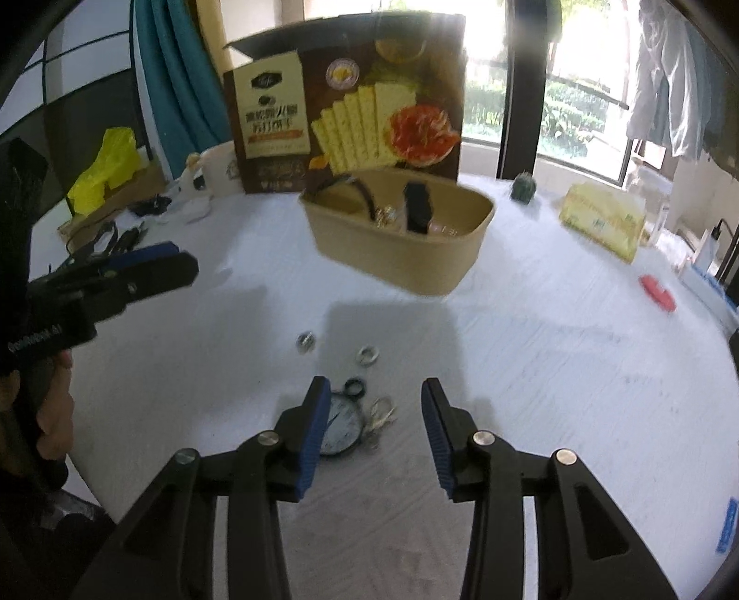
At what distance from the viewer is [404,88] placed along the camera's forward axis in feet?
0.851

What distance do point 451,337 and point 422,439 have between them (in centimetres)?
7.5

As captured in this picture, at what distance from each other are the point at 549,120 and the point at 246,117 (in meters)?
2.023

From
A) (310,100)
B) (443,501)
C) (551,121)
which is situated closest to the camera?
(443,501)

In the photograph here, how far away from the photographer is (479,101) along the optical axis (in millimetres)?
1516

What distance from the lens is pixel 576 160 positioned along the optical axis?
1482 millimetres

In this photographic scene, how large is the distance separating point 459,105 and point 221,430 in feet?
1.240

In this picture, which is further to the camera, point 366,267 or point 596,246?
point 596,246

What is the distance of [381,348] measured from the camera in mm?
185

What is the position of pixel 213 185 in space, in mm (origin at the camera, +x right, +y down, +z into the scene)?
(-261, -194, 399)

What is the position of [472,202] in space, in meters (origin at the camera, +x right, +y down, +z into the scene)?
(0.097, -0.093, 0.246)

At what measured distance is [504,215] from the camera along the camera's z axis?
32.0cm

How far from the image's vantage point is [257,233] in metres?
0.310

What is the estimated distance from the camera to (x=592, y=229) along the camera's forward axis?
0.270 metres

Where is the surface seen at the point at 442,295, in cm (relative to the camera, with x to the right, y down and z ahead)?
(5.7, -0.4, 21.8)

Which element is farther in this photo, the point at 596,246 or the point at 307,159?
the point at 307,159

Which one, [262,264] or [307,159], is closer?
[262,264]

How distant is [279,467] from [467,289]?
0.195 metres

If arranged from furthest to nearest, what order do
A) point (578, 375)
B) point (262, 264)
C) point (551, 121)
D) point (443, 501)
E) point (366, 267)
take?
point (551, 121), point (262, 264), point (366, 267), point (578, 375), point (443, 501)

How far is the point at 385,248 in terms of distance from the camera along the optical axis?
204 millimetres

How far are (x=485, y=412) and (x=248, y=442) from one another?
0.128 m

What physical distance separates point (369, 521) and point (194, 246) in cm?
34.0

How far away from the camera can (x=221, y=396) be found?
16.1cm
